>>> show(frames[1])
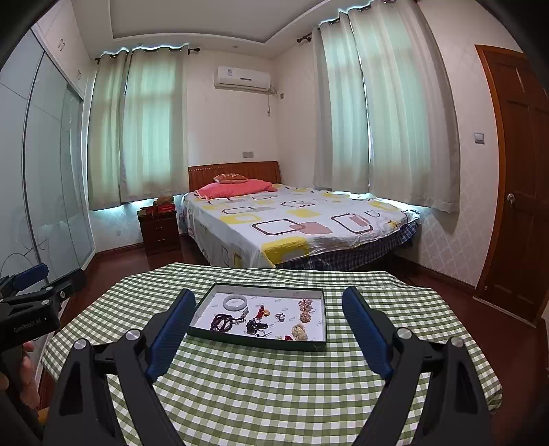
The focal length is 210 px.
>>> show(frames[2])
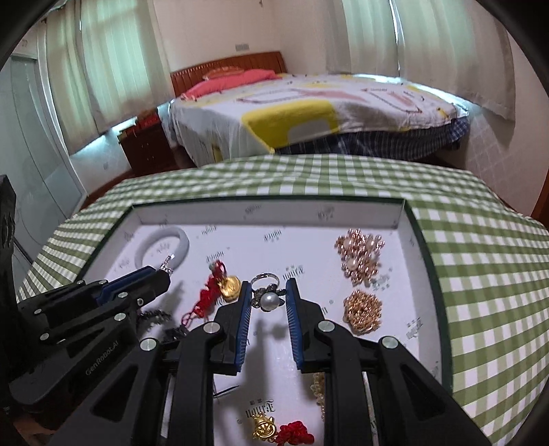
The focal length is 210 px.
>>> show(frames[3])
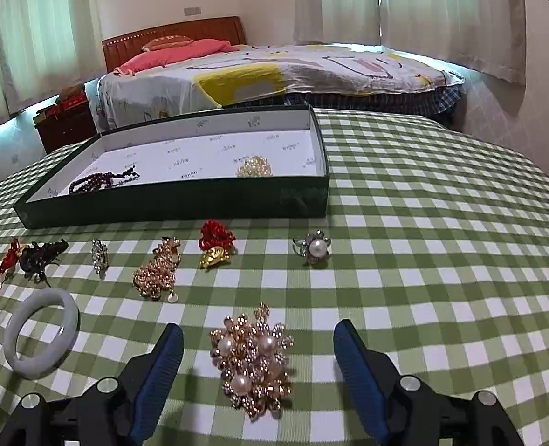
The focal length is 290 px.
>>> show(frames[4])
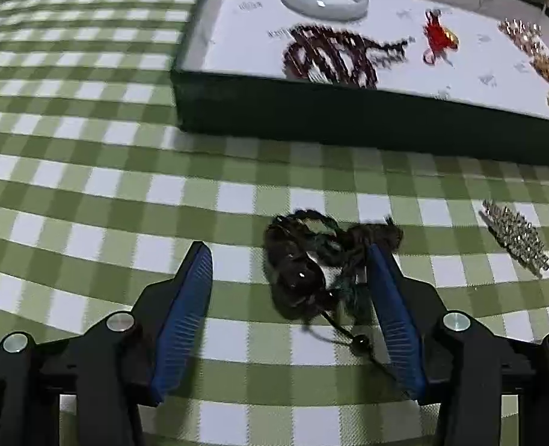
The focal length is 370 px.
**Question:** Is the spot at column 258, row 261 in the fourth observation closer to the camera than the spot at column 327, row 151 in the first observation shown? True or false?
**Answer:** True.

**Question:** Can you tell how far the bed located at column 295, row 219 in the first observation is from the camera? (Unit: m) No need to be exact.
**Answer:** 1.2

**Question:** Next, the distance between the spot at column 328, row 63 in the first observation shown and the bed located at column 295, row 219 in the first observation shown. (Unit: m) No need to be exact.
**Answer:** 1.9

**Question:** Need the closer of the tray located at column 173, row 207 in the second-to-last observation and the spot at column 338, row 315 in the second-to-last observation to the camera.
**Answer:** spot at column 338, row 315 in the second-to-last observation

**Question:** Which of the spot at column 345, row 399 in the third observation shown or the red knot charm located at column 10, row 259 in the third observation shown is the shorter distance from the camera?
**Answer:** spot at column 345, row 399 in the third observation shown

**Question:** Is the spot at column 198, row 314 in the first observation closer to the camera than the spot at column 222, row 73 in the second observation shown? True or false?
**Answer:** True.

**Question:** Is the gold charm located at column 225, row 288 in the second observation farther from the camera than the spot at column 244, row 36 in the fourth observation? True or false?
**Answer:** False.

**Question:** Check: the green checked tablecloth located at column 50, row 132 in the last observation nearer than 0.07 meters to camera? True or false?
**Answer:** False.

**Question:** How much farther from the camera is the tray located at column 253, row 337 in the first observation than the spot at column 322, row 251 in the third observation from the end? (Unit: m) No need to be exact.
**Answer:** 0.2

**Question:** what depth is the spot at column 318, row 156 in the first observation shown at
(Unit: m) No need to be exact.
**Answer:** 2.2

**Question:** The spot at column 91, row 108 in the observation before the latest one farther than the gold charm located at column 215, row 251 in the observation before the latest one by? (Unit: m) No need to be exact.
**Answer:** 1.7

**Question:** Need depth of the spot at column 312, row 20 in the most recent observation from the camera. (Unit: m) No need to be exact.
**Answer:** 0.2

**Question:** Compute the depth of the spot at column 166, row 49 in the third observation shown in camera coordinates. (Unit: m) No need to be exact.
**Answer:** 1.8

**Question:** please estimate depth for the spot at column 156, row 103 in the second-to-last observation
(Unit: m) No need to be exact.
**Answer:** 0.7

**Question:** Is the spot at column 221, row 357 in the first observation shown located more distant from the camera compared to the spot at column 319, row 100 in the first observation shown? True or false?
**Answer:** False.

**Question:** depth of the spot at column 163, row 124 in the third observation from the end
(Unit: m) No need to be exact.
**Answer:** 1.8

